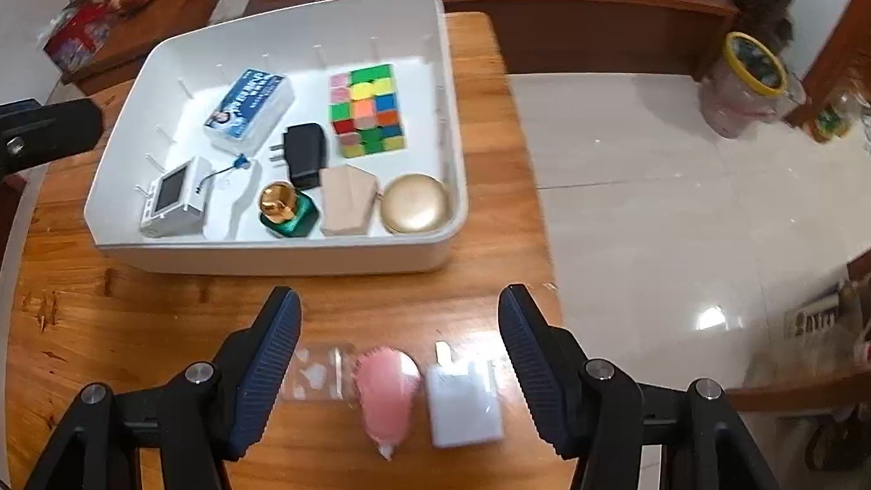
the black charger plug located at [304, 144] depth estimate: 32.4 centimeters
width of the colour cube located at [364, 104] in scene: 5.3 centimeters
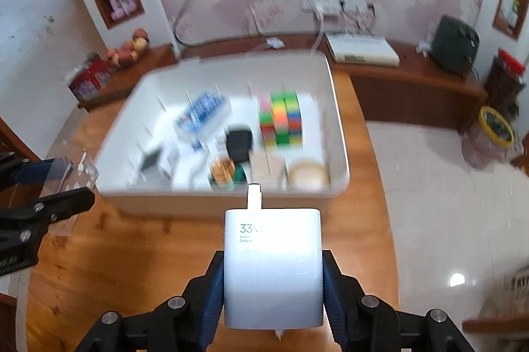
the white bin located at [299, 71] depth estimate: 32.9 centimeters
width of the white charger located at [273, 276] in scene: 3.9 centimeters
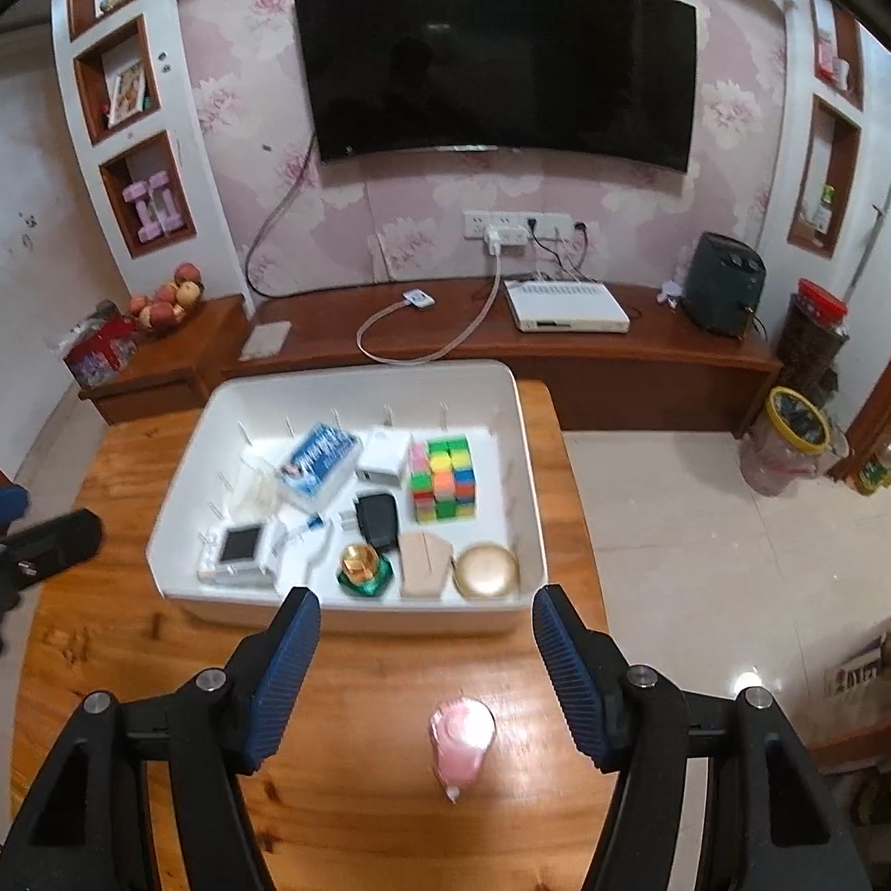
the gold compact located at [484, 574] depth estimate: 33.2 centimeters
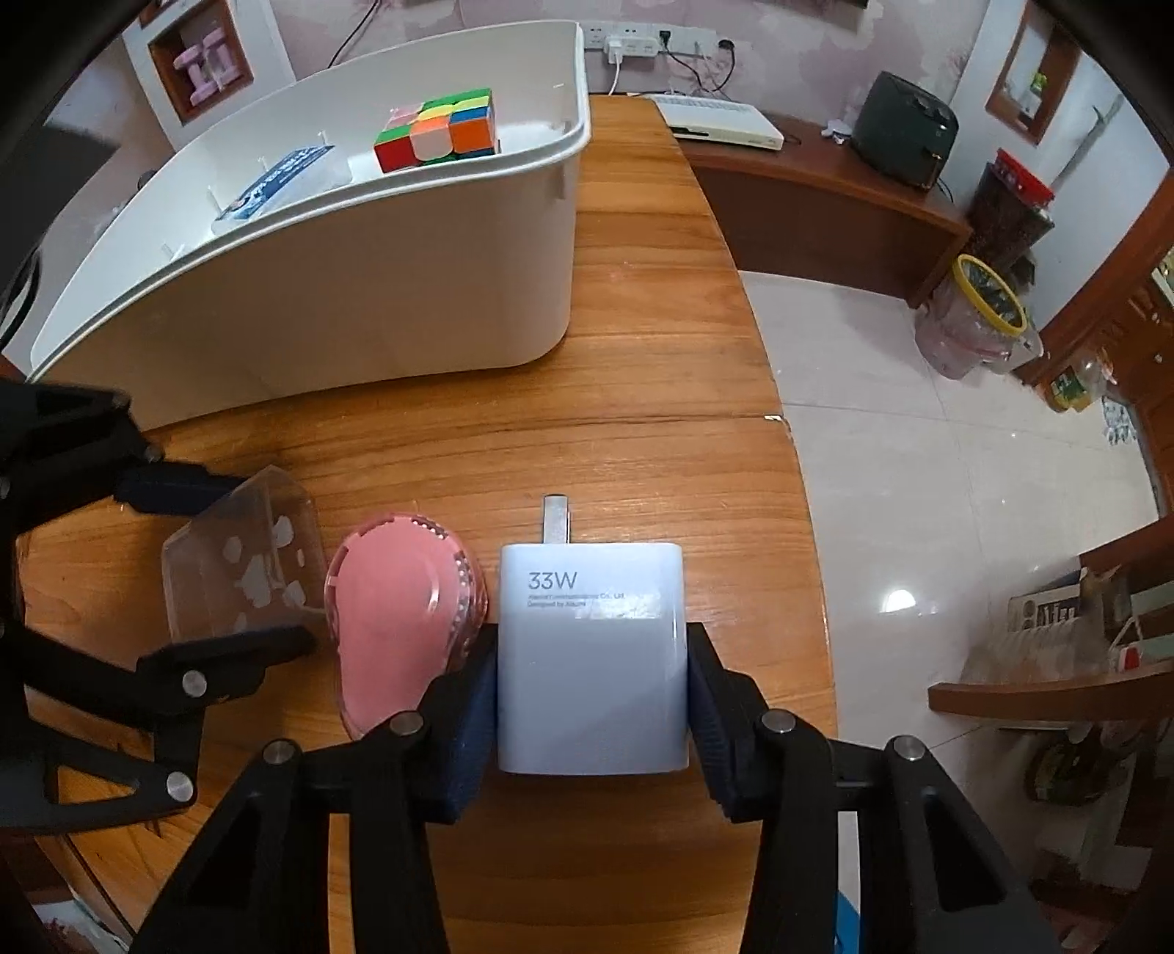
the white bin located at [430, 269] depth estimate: 9.5 centimeters
